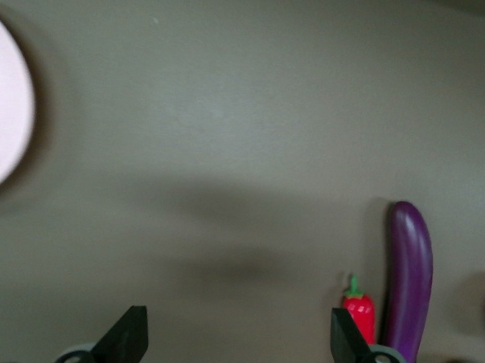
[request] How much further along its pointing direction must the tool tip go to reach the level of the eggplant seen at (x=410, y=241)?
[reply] ~5.6 in
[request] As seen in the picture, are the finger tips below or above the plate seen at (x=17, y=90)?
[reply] below
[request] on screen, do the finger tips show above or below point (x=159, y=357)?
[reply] above
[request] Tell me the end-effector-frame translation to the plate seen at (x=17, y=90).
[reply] left: 7.9 in, up: 5.7 in, forward: 4.6 in
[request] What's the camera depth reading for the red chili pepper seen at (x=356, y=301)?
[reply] ~12.8 in
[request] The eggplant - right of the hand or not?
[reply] yes
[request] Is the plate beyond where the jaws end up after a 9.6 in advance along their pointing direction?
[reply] no
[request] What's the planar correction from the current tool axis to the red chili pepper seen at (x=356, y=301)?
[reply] right: 4.4 in, down: 2.5 in
